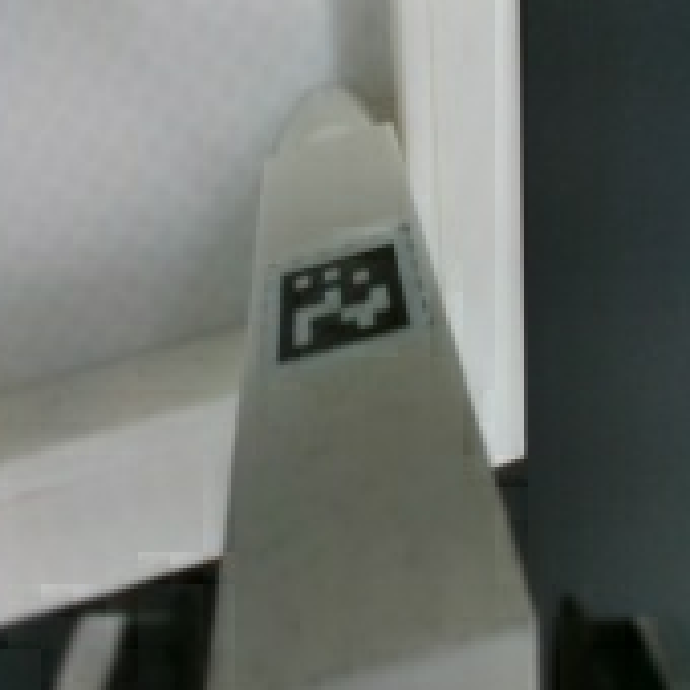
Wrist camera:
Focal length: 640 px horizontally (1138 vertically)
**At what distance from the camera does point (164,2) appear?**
171 millimetres

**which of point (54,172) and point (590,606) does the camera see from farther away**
Point (590,606)

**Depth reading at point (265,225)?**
134 millimetres

